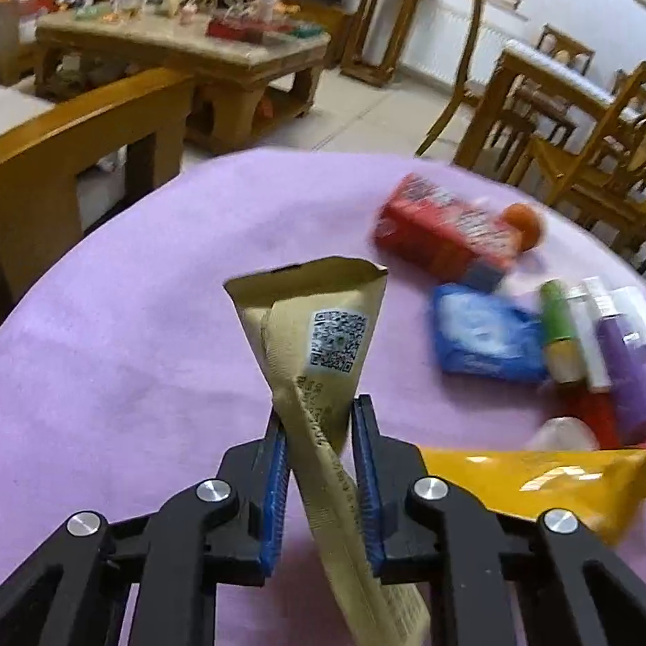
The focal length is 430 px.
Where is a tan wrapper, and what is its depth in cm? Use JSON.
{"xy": [306, 317], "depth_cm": 11.4}
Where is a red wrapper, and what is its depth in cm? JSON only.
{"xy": [429, 226], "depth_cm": 25.2}
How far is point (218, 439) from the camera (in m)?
0.168
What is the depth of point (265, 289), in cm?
11.6
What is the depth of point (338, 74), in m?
2.854
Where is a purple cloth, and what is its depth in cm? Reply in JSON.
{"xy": [111, 392], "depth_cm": 16.5}
